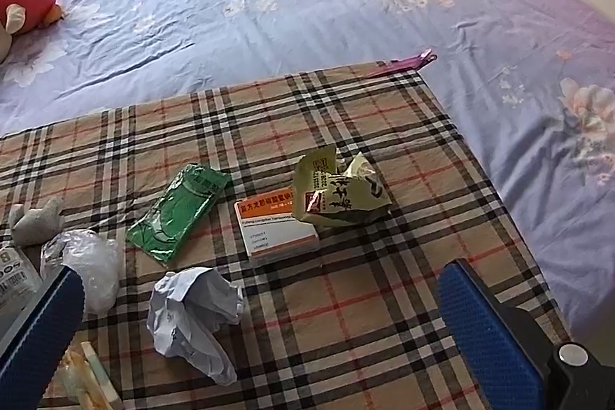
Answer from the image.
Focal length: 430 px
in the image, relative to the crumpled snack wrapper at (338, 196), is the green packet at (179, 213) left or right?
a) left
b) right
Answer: a
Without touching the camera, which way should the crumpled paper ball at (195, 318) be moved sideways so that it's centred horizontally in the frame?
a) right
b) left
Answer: a
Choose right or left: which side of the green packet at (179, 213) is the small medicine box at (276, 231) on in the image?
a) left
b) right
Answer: b
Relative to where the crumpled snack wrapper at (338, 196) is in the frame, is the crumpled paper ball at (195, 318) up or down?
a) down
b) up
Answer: a
